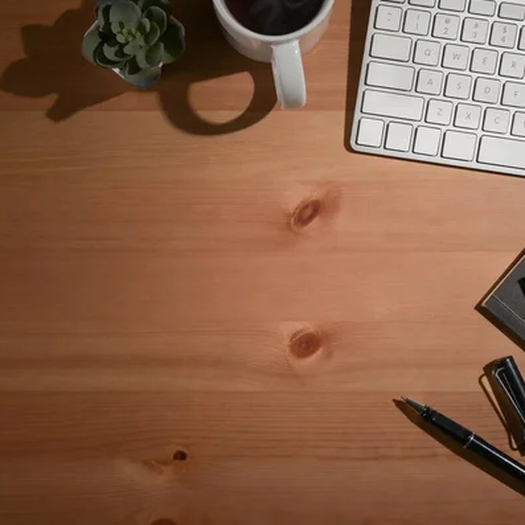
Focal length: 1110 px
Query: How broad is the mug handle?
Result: I'd put it at 1.6 centimetres.
